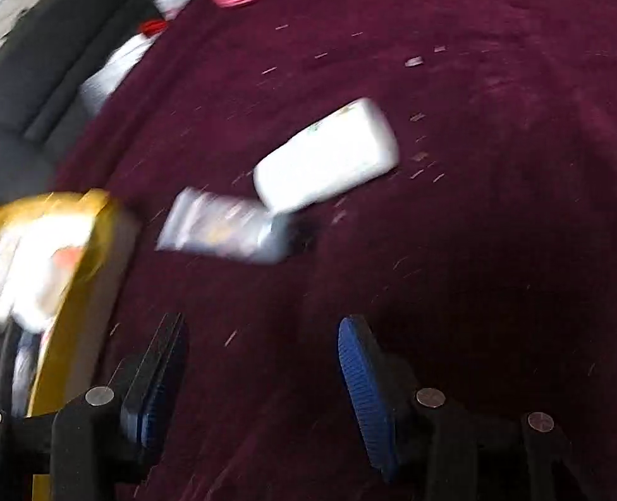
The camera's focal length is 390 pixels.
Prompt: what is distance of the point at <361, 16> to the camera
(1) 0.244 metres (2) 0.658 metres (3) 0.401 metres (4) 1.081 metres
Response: (1) 0.244 metres

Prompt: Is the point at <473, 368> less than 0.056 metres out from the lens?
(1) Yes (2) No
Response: (2) No

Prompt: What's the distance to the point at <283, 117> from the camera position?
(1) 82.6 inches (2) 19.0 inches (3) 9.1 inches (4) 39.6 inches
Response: (3) 9.1 inches

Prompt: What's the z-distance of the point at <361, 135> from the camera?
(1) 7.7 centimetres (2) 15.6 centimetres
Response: (2) 15.6 centimetres

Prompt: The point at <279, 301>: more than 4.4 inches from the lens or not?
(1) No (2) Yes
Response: (2) Yes

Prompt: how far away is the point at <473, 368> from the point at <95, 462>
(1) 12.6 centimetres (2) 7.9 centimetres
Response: (1) 12.6 centimetres

